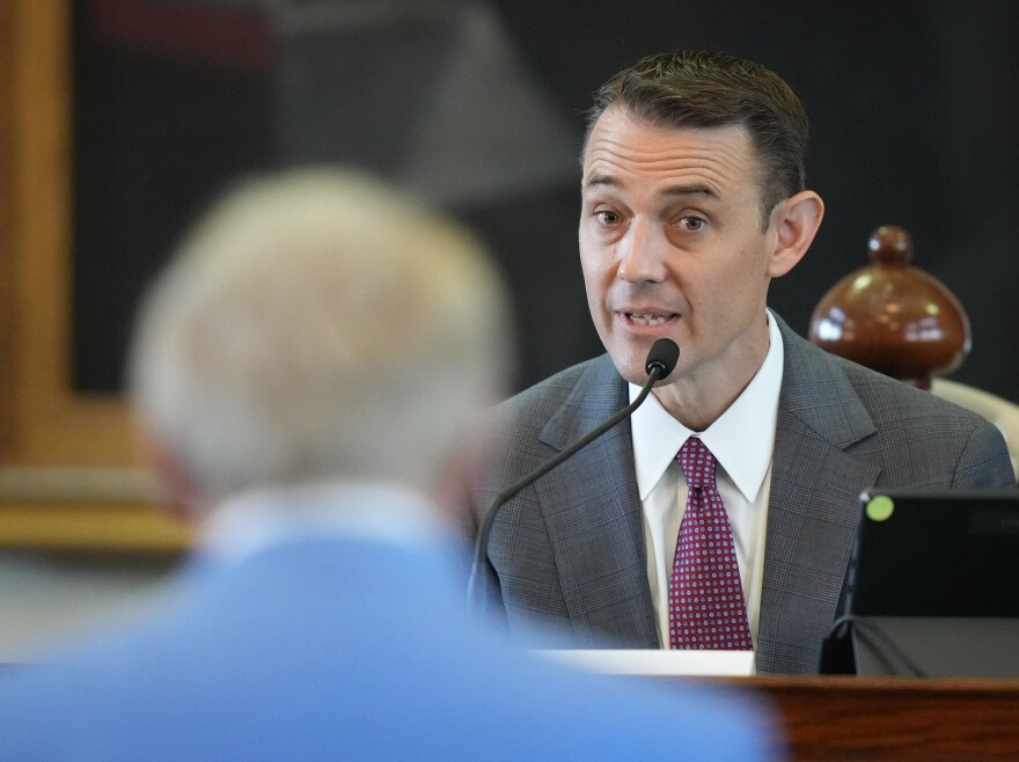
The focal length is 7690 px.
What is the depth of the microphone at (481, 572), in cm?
512.7
